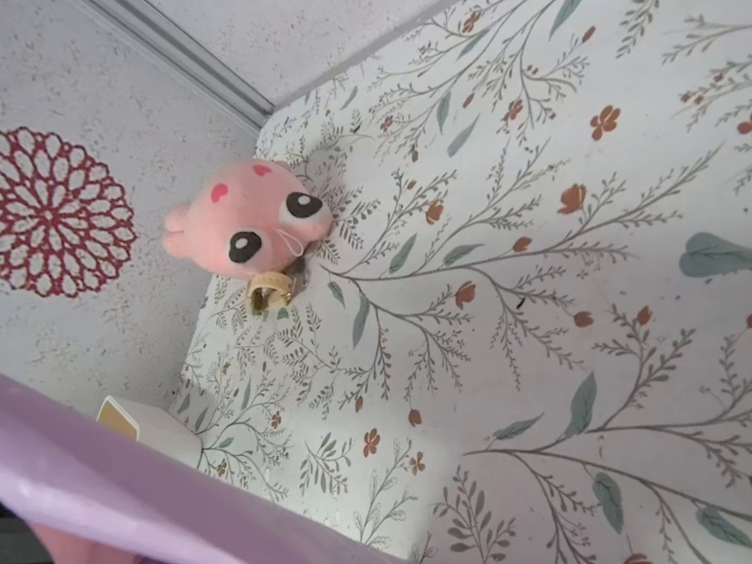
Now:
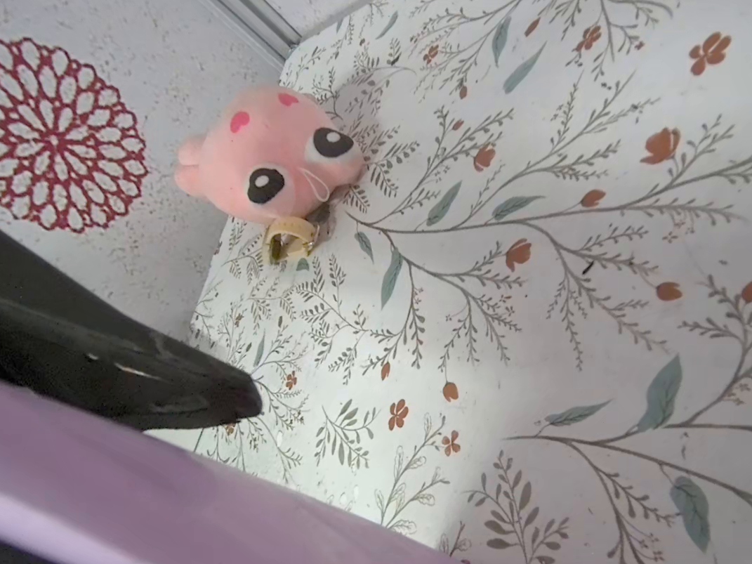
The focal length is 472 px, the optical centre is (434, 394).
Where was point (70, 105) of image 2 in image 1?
[63, 183]
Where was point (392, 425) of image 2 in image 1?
[367, 453]
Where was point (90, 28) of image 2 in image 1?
[80, 113]
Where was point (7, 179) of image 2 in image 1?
[5, 253]
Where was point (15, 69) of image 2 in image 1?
[12, 155]
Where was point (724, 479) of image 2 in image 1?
[632, 471]
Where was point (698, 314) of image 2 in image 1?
[606, 337]
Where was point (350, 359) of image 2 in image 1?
[328, 396]
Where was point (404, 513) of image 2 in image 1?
[380, 529]
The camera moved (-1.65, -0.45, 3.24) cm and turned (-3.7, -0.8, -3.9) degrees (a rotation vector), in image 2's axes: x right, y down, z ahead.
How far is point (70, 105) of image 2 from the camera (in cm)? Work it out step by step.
Match in image 1: (63, 183)
Lens distortion: small, but non-square pixels can throw off triangulation
Depth by eye ≈ 49.7 cm
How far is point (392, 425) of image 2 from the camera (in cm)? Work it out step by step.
Match in image 1: (367, 453)
Lens distortion: small
Corrected for the turn = (367, 453) rotated by (3.7, 0.8, 3.9) degrees = (371, 418)
Parallax in x = 371 - 392 = -21 px
Pixels from centre = 371 - 434 = -63 px
Depth = (focal length · move right - pixels from centre · move ahead) / parallax = (472 · (-1.65) - (-63) · 3.24) / (-21) = (-778.8 - (-204.12)) / (-21) = -574.68 / (-21) = 27.4 cm
